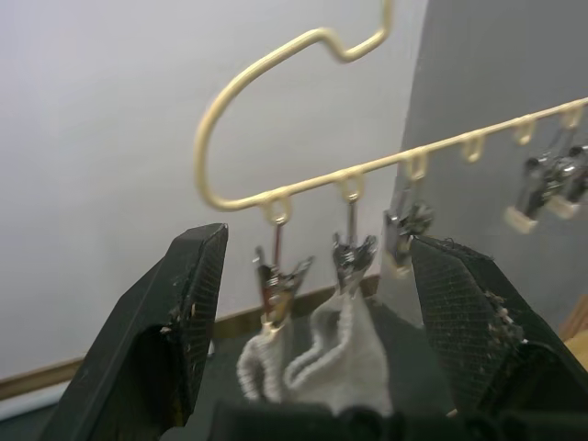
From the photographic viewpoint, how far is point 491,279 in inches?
2.96

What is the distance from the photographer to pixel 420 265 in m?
0.100

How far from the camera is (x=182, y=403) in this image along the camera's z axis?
70 mm

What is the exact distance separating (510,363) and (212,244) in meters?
0.065

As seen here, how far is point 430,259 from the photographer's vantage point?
0.094 meters

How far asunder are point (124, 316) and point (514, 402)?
73 mm

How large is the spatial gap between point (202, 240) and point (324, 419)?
0.046 meters

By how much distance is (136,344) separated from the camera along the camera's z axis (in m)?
0.060

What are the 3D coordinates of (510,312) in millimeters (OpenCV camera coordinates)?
(41, 17, 67)

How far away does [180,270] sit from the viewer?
0.073 m

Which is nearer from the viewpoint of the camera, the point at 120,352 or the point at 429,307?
the point at 120,352

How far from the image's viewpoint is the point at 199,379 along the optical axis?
76 millimetres

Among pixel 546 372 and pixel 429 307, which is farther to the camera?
pixel 429 307

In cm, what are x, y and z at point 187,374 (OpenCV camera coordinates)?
(-2.0, 3.0, 6.9)

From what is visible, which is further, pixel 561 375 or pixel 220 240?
pixel 220 240

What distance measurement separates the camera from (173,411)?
0.069 metres

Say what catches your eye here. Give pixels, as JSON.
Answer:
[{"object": "clips", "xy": [353, 256]}]
